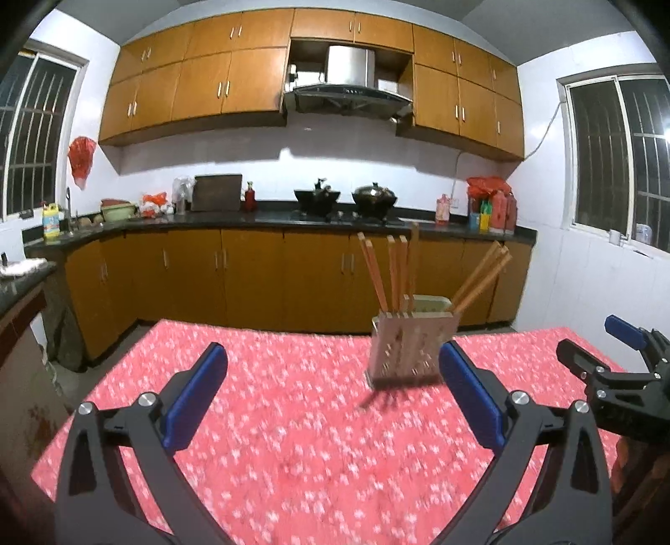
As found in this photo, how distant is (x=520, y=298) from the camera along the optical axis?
178.9 cm

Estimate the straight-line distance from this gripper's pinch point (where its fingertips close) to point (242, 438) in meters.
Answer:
0.262

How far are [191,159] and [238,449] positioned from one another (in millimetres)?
2186

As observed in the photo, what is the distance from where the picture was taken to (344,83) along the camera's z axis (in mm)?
1441

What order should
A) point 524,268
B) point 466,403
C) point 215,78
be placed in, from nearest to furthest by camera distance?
1. point 466,403
2. point 215,78
3. point 524,268

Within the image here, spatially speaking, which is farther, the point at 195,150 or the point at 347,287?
the point at 195,150

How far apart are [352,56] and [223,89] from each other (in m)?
0.941

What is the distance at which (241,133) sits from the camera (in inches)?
69.04

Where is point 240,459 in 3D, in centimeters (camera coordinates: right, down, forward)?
(-11.5, 22.9, 24.1)

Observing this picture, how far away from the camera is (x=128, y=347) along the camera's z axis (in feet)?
4.128

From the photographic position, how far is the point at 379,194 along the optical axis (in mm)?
1644

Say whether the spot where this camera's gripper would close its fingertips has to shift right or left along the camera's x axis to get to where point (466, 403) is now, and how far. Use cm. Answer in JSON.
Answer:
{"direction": "right", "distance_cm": 5.2}

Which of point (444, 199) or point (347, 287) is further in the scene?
point (444, 199)

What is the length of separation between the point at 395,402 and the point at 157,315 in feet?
5.861

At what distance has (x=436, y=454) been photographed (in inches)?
10.29

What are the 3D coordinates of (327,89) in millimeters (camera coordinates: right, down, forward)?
(-43, -1173, 1335)

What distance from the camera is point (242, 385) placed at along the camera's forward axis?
37.8 centimetres

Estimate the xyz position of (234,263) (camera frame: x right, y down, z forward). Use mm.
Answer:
(-597, -63, 1469)

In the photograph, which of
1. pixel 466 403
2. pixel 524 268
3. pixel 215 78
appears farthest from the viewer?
pixel 524 268

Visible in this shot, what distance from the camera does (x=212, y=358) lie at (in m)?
0.097

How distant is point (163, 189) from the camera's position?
1.789 metres

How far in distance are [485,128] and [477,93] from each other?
31.7 cm

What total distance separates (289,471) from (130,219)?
2132mm

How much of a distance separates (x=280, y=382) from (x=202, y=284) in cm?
132.3

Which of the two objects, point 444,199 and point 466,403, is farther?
point 444,199

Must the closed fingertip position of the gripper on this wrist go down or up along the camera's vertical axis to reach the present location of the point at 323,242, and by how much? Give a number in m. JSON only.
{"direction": "up", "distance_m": 0.218}

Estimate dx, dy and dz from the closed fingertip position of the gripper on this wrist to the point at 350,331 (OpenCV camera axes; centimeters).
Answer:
(11.2, 35.1, 155.9)
